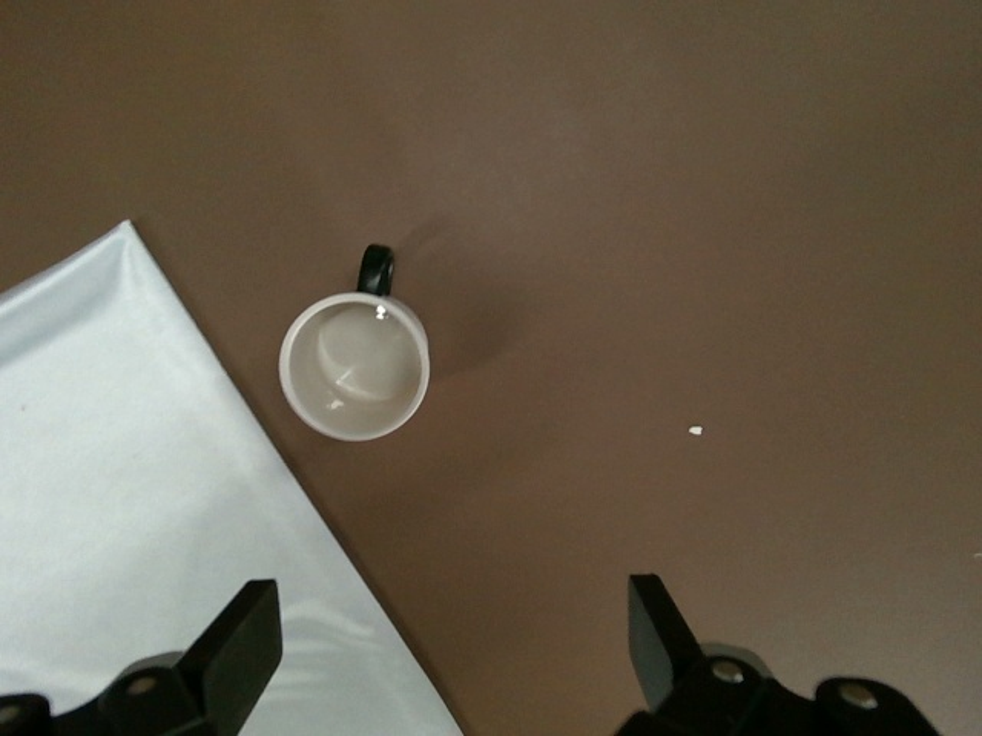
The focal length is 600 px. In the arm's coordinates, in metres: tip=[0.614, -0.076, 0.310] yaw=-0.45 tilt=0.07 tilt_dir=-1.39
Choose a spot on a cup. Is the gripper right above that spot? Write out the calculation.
Cup: pixel (356, 348)
Going straight down, the gripper lands at: (460, 376)
Offset right in the image ≈ -0.080 m
Offset up in the image ≈ 0.025 m
Image right, in the arm's axes = (cos(yaw), sin(yaw)) = (cos(-0.45), sin(-0.45)) = (0.900, -0.435)
Image up, in the arm's axes = (-sin(yaw), cos(yaw)) = (0.435, 0.900)
Move = offset right · image right + offset up · image up = -0.080 · (0.900, -0.435) + 0.025 · (0.435, 0.900) = (-0.061, 0.057) m
New position = tip + move = (0.614, -0.076) + (-0.061, 0.057) = (0.553, -0.019) m
Distance to move = √((-0.061)² + 0.057²) = 0.083 m
Lined up (within 0.02 m)? 0.083 ≥ 0.02, so no
